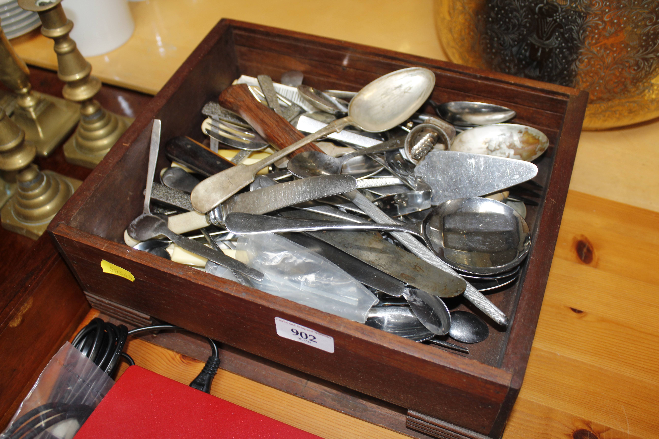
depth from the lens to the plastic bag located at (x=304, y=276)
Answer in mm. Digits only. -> 460
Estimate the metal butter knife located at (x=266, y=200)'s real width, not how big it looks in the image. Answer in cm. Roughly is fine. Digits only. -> 2
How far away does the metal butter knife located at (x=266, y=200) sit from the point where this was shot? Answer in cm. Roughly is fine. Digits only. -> 47
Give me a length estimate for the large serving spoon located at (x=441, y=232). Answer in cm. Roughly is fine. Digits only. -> 22
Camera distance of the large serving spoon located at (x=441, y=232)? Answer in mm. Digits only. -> 475
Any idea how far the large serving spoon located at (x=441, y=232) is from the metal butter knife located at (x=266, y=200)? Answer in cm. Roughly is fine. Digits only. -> 13
